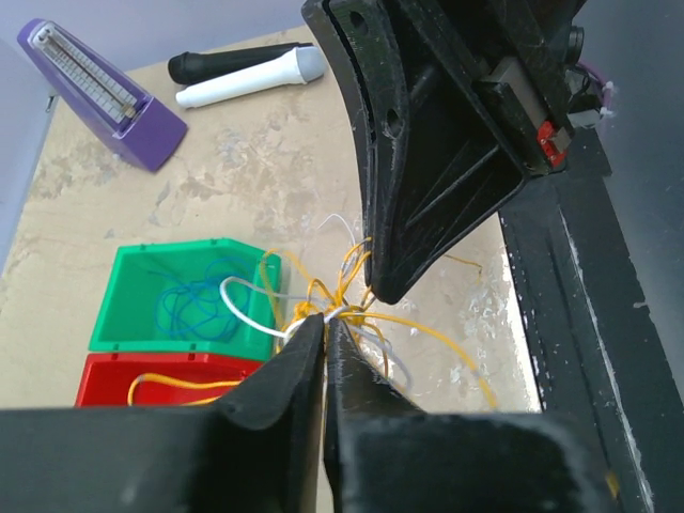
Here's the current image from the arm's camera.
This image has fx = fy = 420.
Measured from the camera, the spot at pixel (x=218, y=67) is 636 mm away.
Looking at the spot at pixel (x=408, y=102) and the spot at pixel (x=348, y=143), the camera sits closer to the spot at pixel (x=408, y=102).
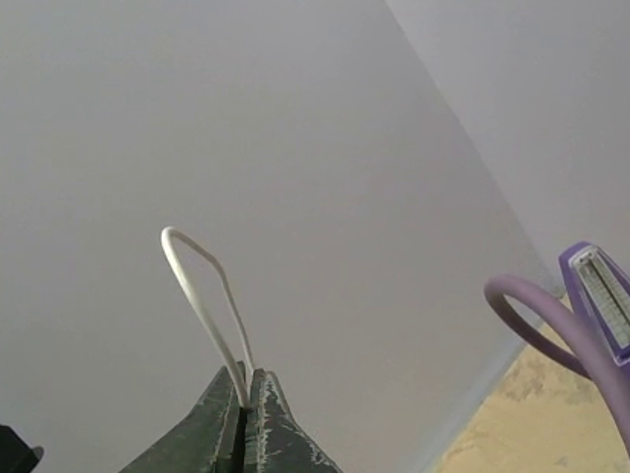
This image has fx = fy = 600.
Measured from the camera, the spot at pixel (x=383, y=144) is 913 mm away.
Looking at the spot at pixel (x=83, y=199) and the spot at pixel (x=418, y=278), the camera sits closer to the spot at pixel (x=83, y=199).
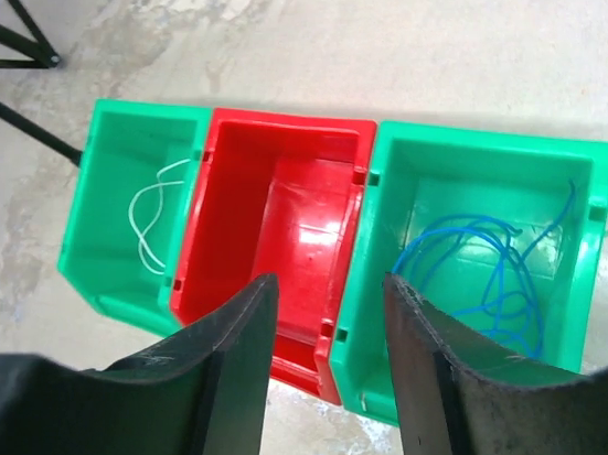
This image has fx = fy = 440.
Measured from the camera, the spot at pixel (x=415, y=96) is 320 mm away.
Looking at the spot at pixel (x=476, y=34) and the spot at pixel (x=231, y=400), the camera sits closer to the spot at pixel (x=231, y=400).
